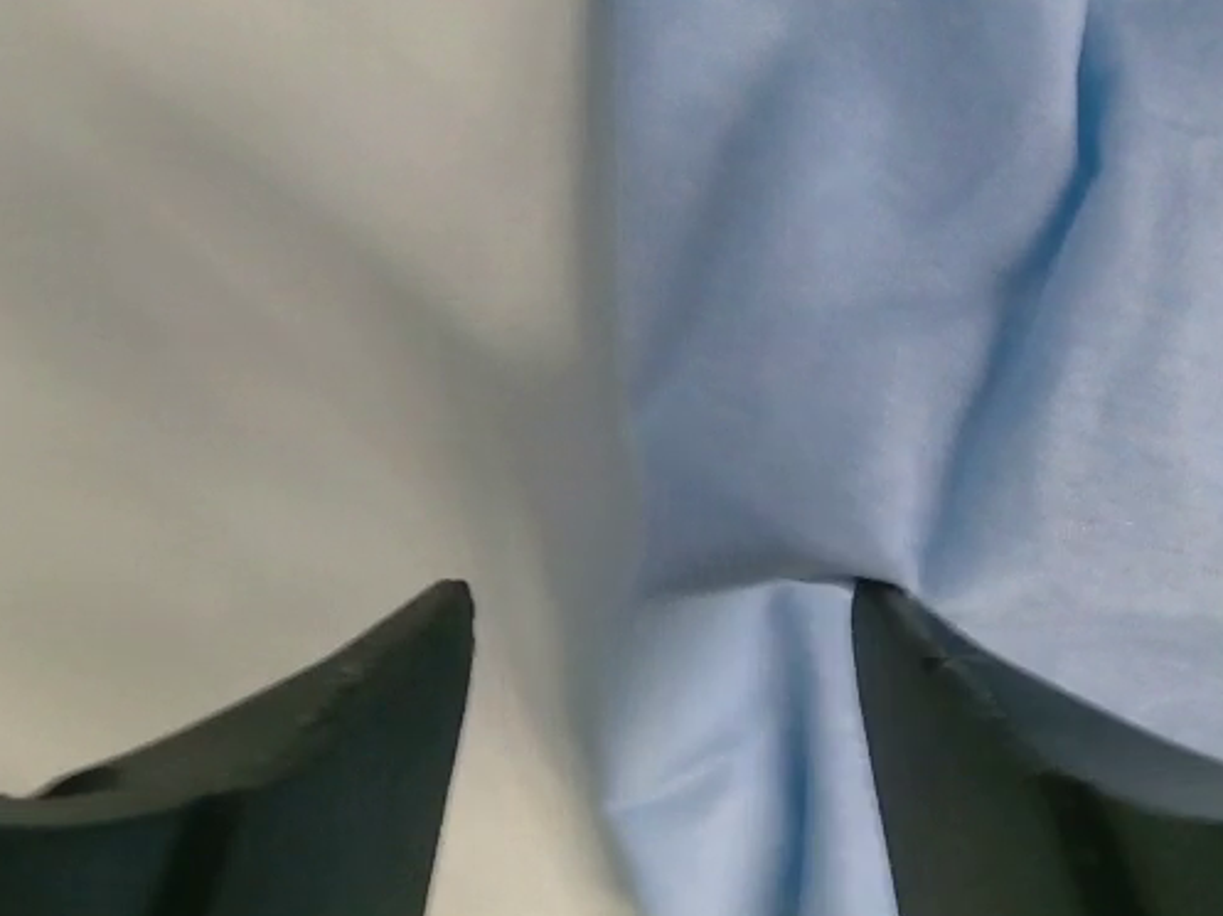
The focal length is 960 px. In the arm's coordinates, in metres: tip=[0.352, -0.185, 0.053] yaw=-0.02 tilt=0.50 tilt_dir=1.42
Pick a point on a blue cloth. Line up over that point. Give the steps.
Blue cloth: pixel (1037, 198)
Spot straight below the gripper: (645, 523)
Error right in the picture ~ 0.058 m
Error up in the picture ~ 0.059 m
Picture right, in the arm's axes = (cos(yaw), sin(yaw)) = (cos(-0.02), sin(-0.02)) = (1.000, -0.020)
Picture up, in the arm's axes = (-sin(yaw), cos(yaw)) = (0.020, 1.000)
Move = error right * picture right + error up * picture up = 0.058 * (1.000, -0.020) + 0.059 * (0.020, 1.000) = (0.059, 0.058) m
Target = tip + move = (0.352, -0.185) + (0.059, 0.058) = (0.411, -0.127) m
Length of the move = sqrt(0.059**2 + 0.058**2) = 0.083 m
Lined up to begin with (within 0.02 m)? 0.083 >= 0.02, so no
